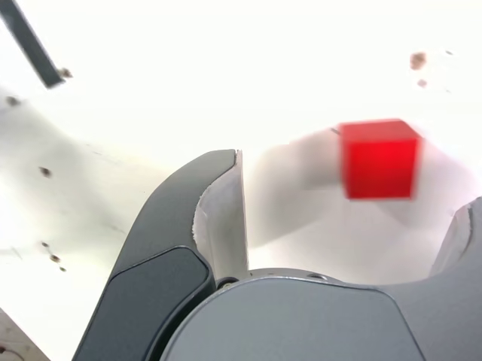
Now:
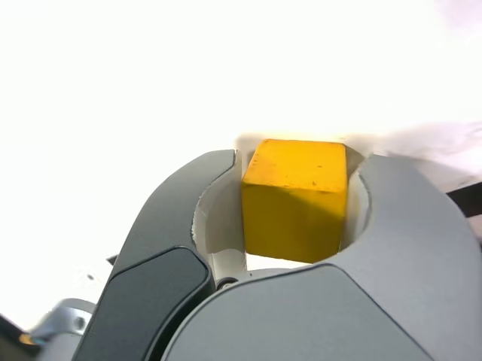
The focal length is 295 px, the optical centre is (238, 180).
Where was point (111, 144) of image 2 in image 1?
out of view
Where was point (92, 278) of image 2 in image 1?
out of view
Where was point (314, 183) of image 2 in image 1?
out of view
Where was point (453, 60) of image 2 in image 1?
out of view
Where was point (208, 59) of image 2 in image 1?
out of view
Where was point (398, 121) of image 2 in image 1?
out of view
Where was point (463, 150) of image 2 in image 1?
out of view
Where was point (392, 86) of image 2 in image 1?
out of view
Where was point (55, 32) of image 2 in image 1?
out of view
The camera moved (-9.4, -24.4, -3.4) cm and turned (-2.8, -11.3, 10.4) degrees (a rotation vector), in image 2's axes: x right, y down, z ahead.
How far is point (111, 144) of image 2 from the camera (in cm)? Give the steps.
In image 1: out of view, so can't triangulate
Depth by eye: about 17.5 cm
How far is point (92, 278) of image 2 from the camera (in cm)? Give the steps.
In image 1: out of view, so can't triangulate
Depth by eye: about 27.3 cm
